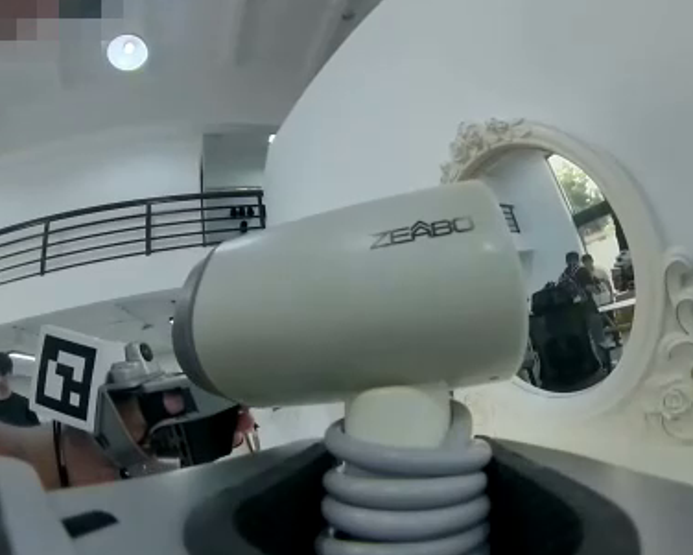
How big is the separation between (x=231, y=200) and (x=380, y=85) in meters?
3.667

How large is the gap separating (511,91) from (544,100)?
88 mm

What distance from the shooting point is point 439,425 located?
0.077 m

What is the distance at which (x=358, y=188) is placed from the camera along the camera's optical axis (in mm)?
1150

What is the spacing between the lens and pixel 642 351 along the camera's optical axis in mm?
279

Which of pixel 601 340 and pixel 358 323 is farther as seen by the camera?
pixel 601 340

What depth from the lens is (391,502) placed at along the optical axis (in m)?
0.065

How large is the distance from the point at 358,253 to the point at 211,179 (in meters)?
5.223

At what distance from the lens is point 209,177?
177.06 inches

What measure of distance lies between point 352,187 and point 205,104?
175.00 inches

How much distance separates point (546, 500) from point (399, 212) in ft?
0.316

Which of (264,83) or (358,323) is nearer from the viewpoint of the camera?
(358,323)

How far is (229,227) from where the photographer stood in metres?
4.018

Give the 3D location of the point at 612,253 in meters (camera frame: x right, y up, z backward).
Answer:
(0.452, 0.054, -0.345)

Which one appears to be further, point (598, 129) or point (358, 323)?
point (598, 129)

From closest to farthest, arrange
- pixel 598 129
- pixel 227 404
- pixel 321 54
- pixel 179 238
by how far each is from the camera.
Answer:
pixel 227 404, pixel 598 129, pixel 179 238, pixel 321 54

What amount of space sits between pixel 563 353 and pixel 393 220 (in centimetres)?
58.9

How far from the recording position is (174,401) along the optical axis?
19.2 cm

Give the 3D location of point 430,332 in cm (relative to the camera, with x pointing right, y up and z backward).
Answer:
(2.4, -1.6, -7.6)

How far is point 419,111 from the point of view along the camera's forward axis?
75.3 cm

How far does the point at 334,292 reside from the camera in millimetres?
86

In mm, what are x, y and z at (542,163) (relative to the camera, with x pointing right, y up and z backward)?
(376, 241, -449)

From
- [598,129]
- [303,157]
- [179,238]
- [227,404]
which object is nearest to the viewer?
[227,404]
